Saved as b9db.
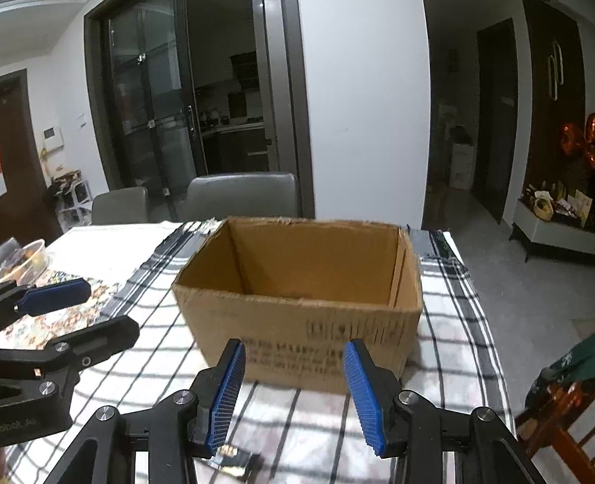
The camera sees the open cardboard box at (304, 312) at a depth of 213mm.
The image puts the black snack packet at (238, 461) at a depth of 204mm.
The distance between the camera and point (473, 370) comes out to 275mm.
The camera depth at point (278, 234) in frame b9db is 351mm.
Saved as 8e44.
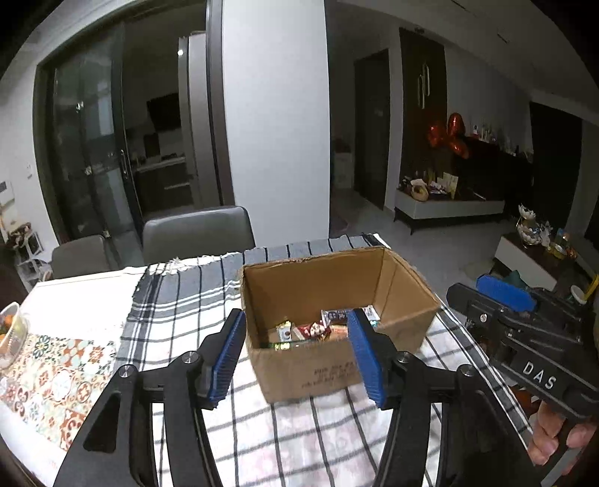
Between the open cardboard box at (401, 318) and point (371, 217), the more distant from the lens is point (371, 217).
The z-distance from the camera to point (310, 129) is 1173mm.
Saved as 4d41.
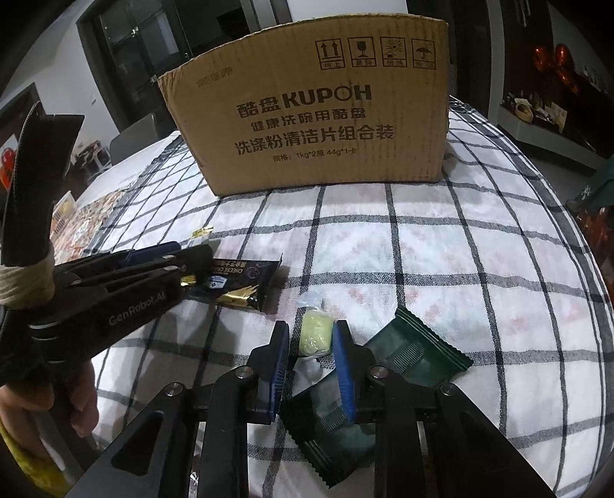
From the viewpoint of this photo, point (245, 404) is 65mm away.
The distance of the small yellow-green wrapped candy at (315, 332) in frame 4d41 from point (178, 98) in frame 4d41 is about 210mm.
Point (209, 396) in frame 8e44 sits 65mm from the camera.
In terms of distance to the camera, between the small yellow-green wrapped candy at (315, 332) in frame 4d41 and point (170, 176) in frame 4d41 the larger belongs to point (170, 176) in frame 4d41.
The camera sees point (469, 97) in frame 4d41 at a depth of 1822mm.
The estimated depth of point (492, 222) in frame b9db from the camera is 2216mm.
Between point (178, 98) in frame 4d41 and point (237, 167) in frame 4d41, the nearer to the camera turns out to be point (178, 98) in frame 4d41.
